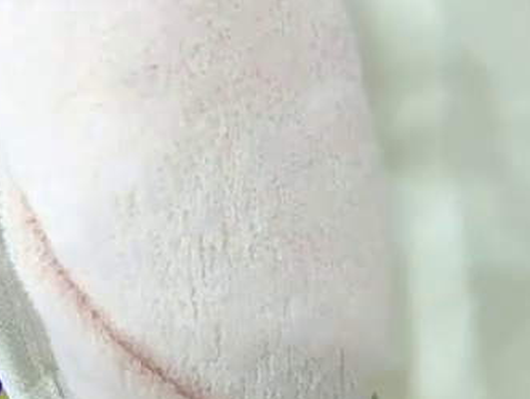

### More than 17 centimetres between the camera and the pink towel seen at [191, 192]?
Nope.

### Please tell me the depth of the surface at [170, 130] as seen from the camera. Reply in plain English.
That's 7.9 centimetres.

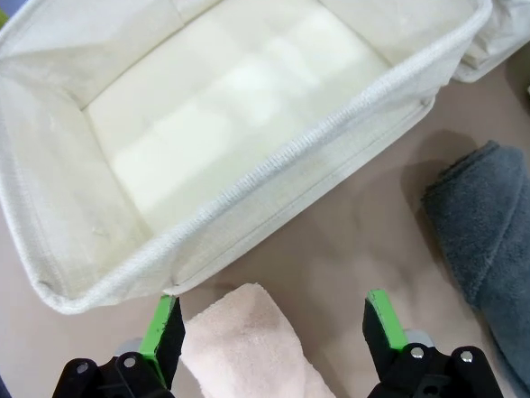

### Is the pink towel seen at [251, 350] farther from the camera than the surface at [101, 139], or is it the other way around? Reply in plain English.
Looks like the surface at [101, 139].

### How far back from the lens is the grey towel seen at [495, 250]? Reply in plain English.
Its depth is about 16.8 centimetres.

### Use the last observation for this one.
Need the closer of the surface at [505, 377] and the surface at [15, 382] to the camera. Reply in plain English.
The surface at [505, 377], by the look of it.

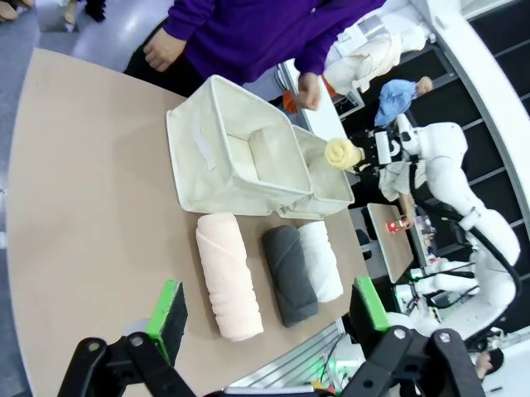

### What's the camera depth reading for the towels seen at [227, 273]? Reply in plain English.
Its depth is about 47.6 centimetres.

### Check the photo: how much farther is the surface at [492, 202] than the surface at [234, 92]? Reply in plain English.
Depth difference is 287.1 centimetres.

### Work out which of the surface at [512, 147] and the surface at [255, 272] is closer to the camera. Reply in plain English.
That would be the surface at [255, 272].

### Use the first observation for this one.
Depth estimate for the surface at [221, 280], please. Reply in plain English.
The depth is 8.6 centimetres.

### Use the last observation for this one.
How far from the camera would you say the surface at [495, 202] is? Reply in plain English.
It's about 343.4 centimetres away.

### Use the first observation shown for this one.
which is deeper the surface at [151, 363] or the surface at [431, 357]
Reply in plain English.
The surface at [431, 357] is the farther one.

